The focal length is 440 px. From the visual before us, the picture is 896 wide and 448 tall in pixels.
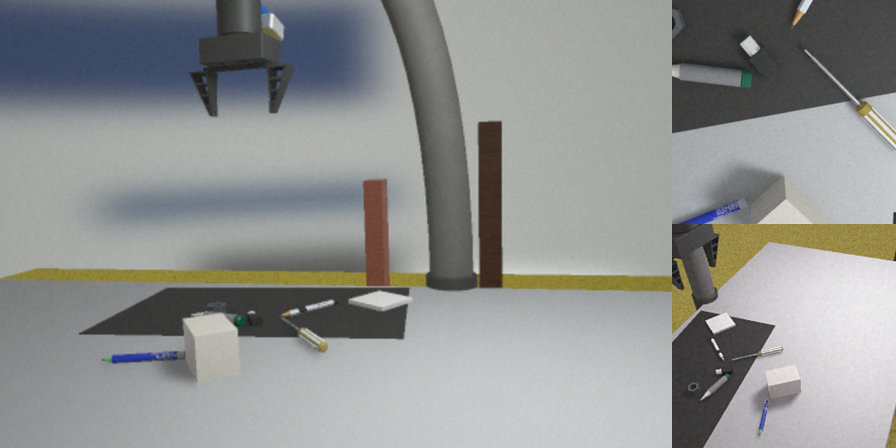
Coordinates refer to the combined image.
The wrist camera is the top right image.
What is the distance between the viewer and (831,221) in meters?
0.46

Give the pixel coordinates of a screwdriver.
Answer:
(869, 115)

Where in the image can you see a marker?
(708, 74)

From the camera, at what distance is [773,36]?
0.41 meters

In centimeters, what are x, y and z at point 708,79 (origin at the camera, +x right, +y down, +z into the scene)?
(-6.9, -2.9, 39.9)

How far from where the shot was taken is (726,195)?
451 mm

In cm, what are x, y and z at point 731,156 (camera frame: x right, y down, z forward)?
(-5.2, 4.4, 43.9)

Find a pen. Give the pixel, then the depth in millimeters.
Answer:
(708,217), 447 millimeters

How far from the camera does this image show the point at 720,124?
0.43 m

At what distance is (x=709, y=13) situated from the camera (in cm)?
39.8

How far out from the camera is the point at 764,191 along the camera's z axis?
45.1 centimetres

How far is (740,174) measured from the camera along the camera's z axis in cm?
44.5

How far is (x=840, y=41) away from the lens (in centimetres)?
40.8
